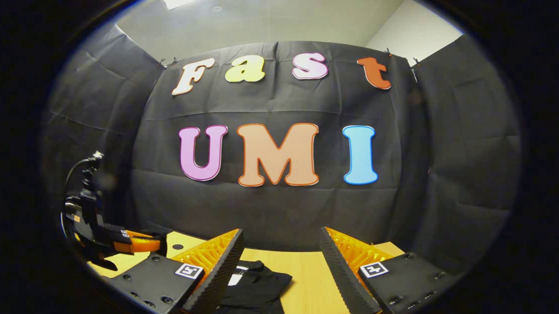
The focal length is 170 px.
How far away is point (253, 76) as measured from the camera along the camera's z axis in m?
0.781

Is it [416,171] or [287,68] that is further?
[287,68]

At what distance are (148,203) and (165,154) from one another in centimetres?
37.8

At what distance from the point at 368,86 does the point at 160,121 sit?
1.183m

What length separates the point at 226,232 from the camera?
685 mm

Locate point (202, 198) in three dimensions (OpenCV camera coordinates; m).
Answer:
(-0.372, 0.218, 0.712)

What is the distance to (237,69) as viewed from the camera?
31.49 inches

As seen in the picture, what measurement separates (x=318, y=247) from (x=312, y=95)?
0.802m

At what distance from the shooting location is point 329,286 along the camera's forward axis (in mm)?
328

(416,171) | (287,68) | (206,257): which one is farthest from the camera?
(287,68)

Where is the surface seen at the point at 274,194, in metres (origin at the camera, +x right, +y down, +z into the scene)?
(-0.020, 0.178, 0.687)

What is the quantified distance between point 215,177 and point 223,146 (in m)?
0.170

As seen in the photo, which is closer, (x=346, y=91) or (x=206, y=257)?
(x=206, y=257)

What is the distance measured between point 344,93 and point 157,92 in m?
1.155

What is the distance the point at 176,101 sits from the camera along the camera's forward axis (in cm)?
80.4

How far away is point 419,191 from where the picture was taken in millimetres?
598

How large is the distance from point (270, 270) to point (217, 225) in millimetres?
374

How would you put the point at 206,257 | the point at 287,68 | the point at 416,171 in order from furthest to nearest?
the point at 287,68 > the point at 416,171 > the point at 206,257

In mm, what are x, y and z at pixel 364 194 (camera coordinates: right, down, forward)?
(380, 181, 643)

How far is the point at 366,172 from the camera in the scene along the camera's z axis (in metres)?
0.653

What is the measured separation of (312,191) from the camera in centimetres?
67.5

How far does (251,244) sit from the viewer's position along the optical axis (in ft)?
2.189
